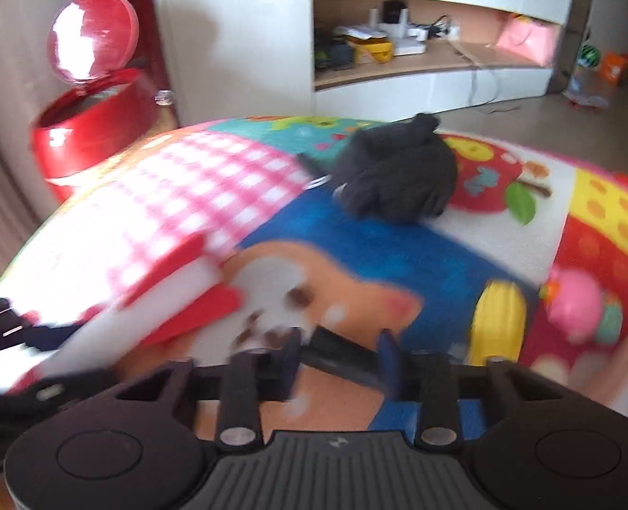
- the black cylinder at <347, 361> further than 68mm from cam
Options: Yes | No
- Yes
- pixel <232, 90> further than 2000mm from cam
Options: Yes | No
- No
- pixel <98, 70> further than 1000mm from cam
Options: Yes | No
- No
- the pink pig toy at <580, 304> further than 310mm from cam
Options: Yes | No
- No
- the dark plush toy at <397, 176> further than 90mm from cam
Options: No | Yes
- Yes
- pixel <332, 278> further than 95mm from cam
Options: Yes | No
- Yes
